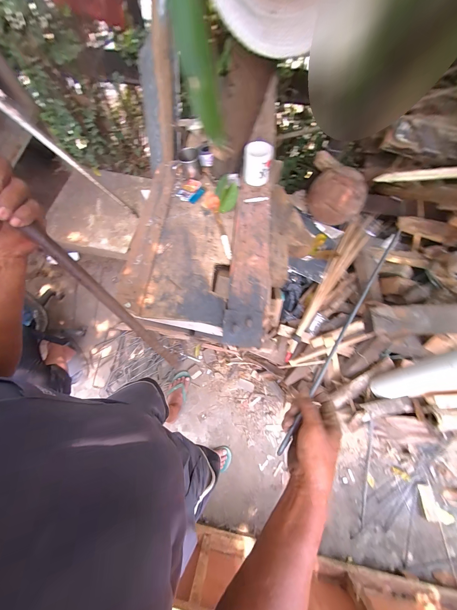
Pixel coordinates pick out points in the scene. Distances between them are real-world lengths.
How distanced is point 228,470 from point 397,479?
794 mm

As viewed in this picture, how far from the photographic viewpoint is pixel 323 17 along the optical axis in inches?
14.89

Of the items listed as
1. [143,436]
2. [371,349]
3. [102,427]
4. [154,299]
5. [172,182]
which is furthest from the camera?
[371,349]

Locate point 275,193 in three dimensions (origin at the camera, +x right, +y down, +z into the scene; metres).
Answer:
(0.154, -0.367, 0.741)

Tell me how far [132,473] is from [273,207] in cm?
73.6

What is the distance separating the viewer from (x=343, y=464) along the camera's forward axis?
1.14 m

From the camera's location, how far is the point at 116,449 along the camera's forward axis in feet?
0.88

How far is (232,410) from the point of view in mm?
1248

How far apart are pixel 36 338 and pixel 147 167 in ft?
4.72

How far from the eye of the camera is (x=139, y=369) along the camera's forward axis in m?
1.28

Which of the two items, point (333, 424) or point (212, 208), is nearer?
point (333, 424)

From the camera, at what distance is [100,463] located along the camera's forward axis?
0.23 metres

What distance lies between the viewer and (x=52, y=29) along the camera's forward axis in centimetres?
116.7

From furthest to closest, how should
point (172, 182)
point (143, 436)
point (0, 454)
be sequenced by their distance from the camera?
point (172, 182), point (143, 436), point (0, 454)

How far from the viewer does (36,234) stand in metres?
0.31

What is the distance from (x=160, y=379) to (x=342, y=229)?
1.21 metres

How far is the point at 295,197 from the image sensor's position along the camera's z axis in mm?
1095

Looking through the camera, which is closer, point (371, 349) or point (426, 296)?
point (426, 296)

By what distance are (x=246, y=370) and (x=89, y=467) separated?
3.474 feet

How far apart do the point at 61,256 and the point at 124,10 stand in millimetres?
1568

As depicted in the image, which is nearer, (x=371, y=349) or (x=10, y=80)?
(x=371, y=349)

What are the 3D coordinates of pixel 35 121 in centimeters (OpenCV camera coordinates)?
(-118.1, -112.3, 137.5)

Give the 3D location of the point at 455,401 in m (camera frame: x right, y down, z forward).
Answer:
(0.841, 0.358, 0.832)
